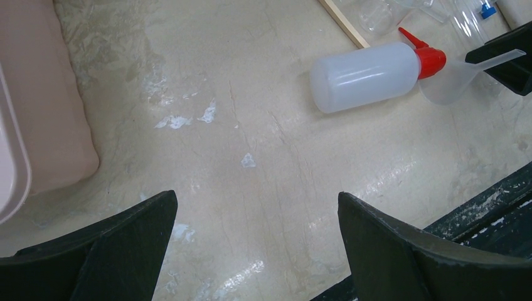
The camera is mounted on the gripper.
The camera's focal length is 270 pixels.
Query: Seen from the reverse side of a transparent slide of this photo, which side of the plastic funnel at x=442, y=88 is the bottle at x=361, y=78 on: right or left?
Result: right
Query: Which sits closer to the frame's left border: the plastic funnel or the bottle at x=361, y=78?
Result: the bottle
